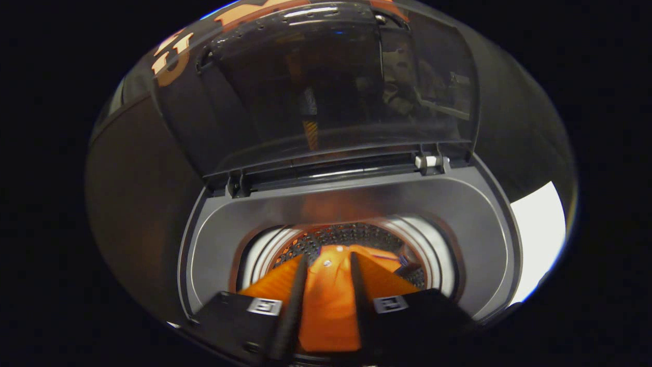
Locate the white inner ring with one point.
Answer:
(262,251)

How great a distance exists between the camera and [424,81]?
5.02 inches

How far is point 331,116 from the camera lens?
0.560 ft

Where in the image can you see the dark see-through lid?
(324, 85)

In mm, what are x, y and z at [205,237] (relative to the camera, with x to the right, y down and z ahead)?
(-161, 81, 167)

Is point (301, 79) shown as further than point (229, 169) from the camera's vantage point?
No

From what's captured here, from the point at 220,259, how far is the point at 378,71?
1.071 feet

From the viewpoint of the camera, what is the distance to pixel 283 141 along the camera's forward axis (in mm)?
191

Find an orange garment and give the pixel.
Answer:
(327,308)

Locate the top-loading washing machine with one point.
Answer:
[459,214]

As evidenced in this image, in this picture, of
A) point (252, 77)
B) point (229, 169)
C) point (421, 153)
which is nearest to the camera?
point (252, 77)

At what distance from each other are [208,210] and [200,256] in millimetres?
76

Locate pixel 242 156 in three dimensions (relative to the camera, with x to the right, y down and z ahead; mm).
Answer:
(-112, -42, 203)

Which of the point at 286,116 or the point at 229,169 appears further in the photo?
the point at 229,169

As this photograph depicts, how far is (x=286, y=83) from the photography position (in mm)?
141

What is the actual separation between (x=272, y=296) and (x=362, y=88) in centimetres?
21.7

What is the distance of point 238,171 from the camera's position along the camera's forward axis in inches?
8.02

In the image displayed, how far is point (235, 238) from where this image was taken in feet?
0.680

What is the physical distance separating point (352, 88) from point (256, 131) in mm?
125

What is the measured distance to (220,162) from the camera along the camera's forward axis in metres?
0.208

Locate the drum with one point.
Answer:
(351, 236)

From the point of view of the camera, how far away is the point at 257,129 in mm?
180
